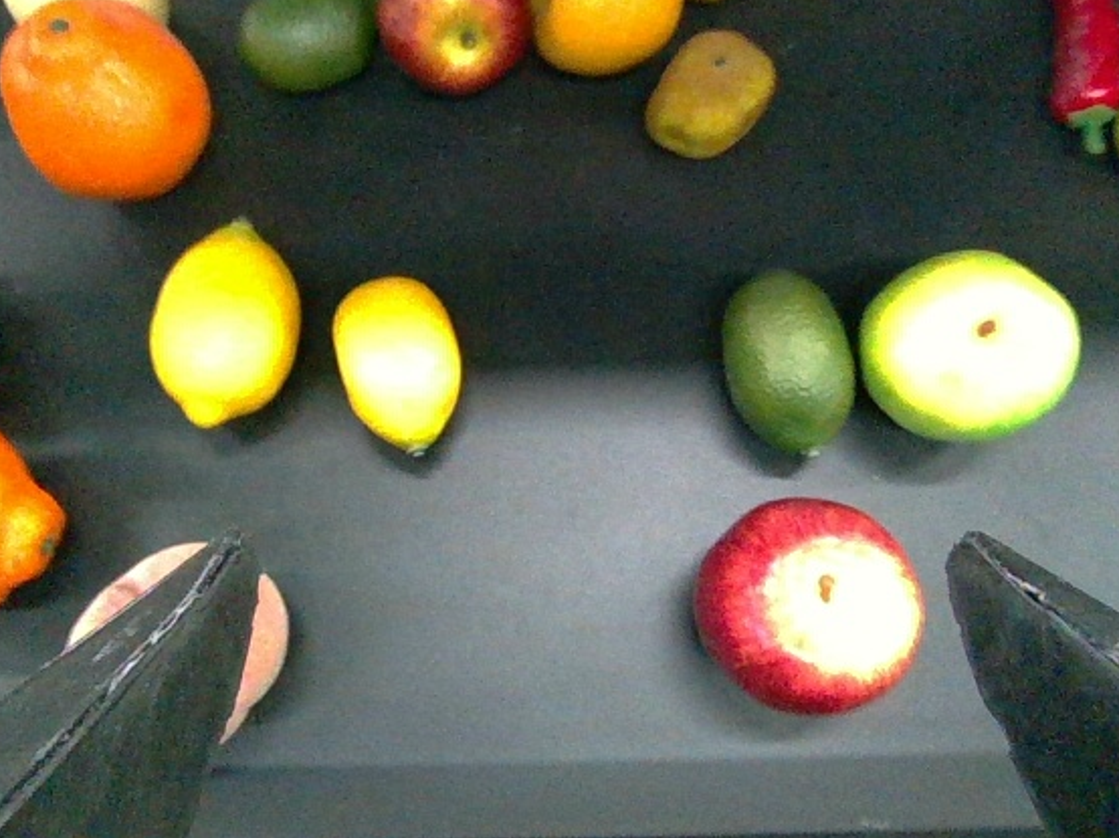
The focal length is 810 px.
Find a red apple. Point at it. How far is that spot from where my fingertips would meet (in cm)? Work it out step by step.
Where the fingertips would meet: pixel (594, 562), depth ≈ 10.0 cm
Red apple: pixel (806, 602), depth ≈ 27.9 cm
Ahead = object depth - fingertip depth = 27.9 - 10.0 = 17.9 cm
Right of the fingertips ≈ 8.8 cm
Down from the fingertips ≈ 5.4 cm
Total distance = sqrt(ahead^2 + right^2 + down^2) = sqrt(17.9^2 + 8.8^2 + 5.4^2) = 20.7 cm
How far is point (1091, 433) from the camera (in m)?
0.359
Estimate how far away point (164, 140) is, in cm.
38.8
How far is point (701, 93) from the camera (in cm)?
38.8
